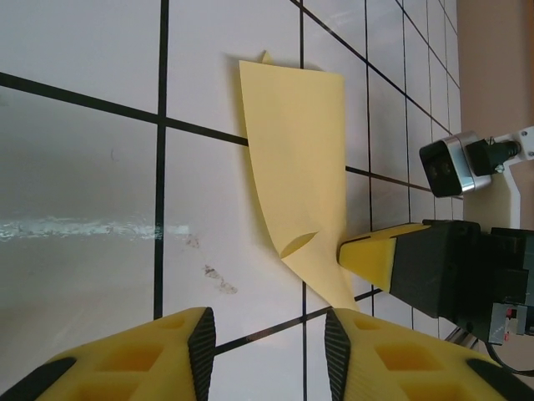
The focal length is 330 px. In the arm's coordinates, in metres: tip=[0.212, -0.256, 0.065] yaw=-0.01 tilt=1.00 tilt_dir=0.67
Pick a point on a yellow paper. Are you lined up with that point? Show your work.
Yellow paper: pixel (294, 106)
Where the gripper would land if lowered straight down: (158, 297)
Error right in the picture ≈ 0.087 m
Error up in the picture ≈ 0.103 m
Picture right, in the arm's axes = (cos(yaw), sin(yaw)) = (cos(-0.01), sin(-0.01)) = (1.000, -0.010)
Picture up, in the arm's axes = (-sin(yaw), cos(yaw)) = (0.010, 1.000)
Move = error right × picture right + error up × picture up = 0.087 × (1.000, -0.010) + 0.103 × (0.010, 1.000) = (0.088, 0.102) m
New position = tip + move = (0.212, -0.256) + (0.088, 0.102) = (0.300, -0.154) m
Length of the move = √(0.088² + 0.102²) = 0.135 m
Lined up (within 0.02 m)? 0.135 ≥ 0.02, so no
